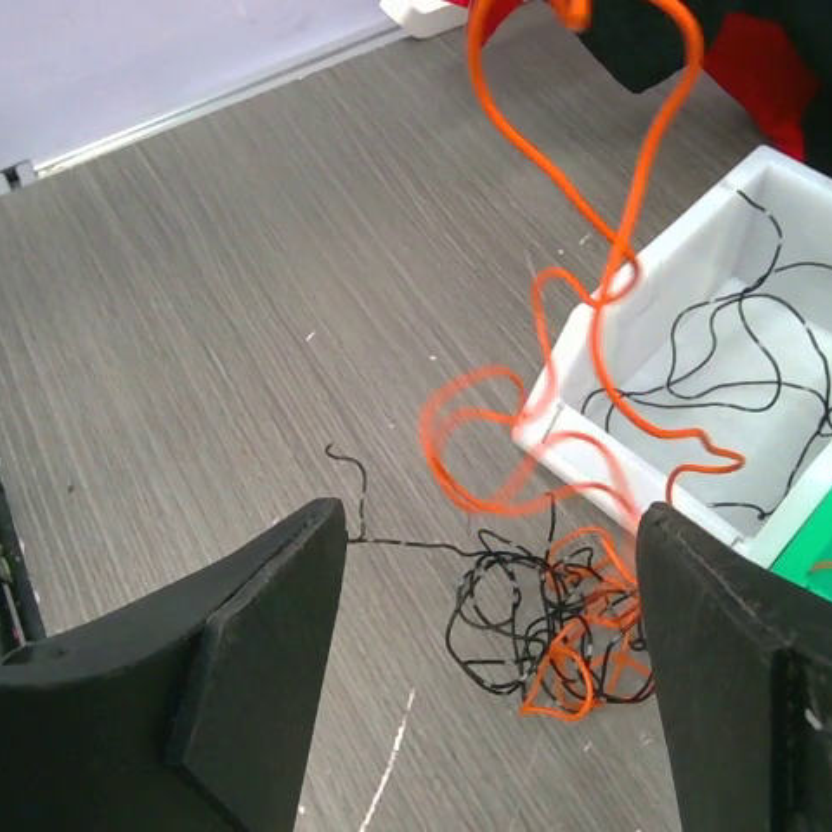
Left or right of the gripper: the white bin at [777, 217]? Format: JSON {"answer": "right"}
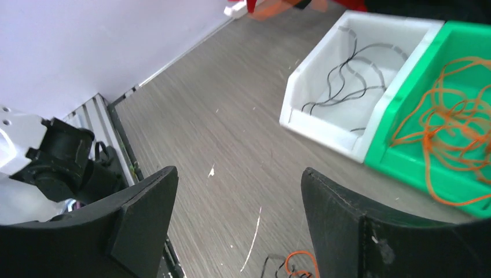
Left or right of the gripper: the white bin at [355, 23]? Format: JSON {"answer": "right"}
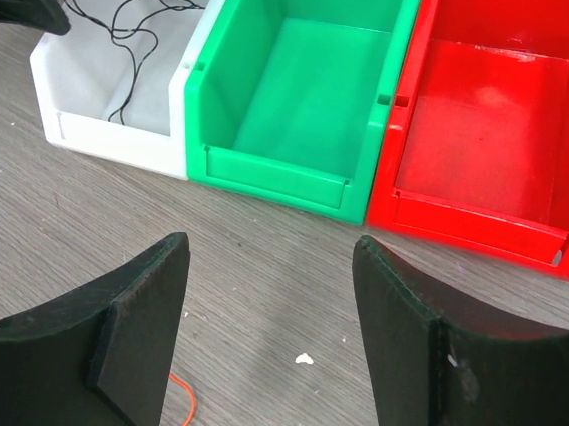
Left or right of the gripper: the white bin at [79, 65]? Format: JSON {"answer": "left"}
